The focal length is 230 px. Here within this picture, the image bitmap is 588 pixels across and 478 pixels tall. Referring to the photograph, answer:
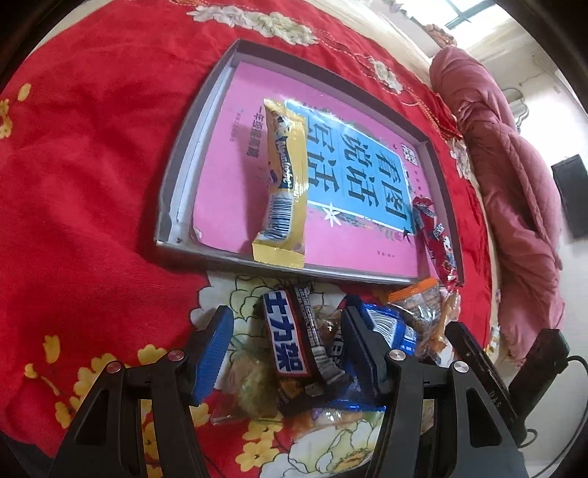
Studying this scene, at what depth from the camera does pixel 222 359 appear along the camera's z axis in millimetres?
93

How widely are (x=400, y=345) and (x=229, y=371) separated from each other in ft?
0.343

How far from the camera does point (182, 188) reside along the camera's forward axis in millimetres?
121

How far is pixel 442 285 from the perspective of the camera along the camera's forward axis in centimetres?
18.5

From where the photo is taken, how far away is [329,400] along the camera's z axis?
0.327 ft

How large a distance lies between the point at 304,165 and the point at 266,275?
0.071 meters

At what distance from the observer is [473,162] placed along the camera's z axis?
0.529 m

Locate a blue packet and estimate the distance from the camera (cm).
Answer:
(390, 327), 12.1 cm

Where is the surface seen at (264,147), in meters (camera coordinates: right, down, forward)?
(-0.019, -0.081, 0.163)

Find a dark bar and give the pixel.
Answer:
[284, 336]

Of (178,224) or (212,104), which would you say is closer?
(178,224)

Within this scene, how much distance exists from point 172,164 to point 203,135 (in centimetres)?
5.2

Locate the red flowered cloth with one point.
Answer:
(92, 165)

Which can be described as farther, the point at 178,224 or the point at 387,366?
the point at 178,224

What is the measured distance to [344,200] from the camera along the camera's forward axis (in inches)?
7.31

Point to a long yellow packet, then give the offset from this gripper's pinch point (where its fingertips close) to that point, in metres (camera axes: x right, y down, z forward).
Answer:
(284,180), offset (-0.002, -0.076, -0.005)

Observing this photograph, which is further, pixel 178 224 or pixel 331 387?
pixel 178 224

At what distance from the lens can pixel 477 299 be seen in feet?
0.981

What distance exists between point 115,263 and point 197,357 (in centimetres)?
6.8

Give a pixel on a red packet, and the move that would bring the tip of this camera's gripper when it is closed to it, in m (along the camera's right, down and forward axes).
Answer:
(438, 239), offset (0.158, -0.048, 0.073)

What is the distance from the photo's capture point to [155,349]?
3.83 inches

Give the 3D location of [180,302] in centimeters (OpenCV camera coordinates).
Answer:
(-5.8, 2.7, 10.9)

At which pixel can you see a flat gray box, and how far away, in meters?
(191, 154), 0.129 meters
